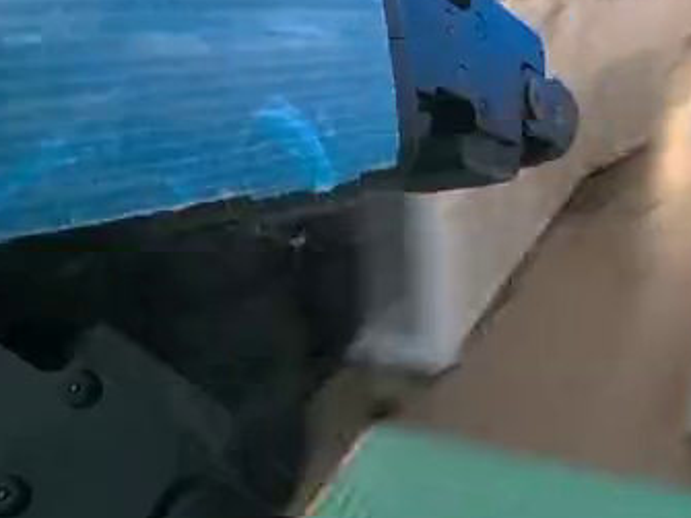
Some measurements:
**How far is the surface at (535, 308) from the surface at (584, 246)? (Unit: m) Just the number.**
0.40

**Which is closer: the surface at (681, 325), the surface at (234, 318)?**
surface at (234, 318)

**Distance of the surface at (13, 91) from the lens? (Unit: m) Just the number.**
0.05

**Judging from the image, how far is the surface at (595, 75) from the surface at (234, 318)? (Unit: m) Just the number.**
1.73

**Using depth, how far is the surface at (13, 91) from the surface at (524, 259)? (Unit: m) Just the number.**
2.28

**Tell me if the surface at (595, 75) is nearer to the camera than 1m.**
no

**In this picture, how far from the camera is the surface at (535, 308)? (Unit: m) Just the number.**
2.02

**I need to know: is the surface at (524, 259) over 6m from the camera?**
no

